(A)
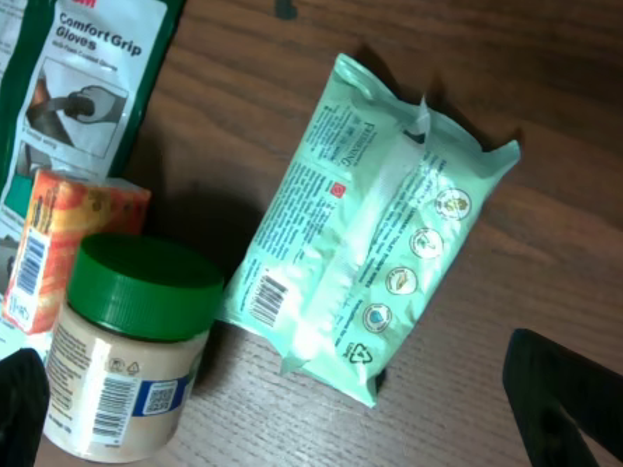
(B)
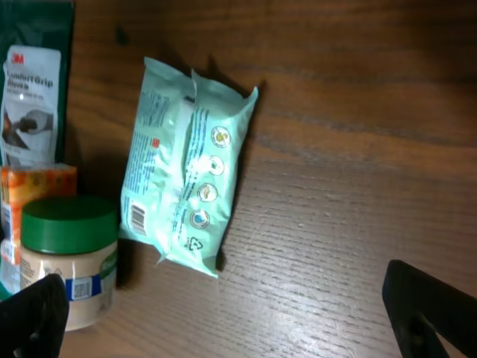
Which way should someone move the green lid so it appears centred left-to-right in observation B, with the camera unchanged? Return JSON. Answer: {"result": "right"}
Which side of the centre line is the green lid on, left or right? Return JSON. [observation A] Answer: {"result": "left"}
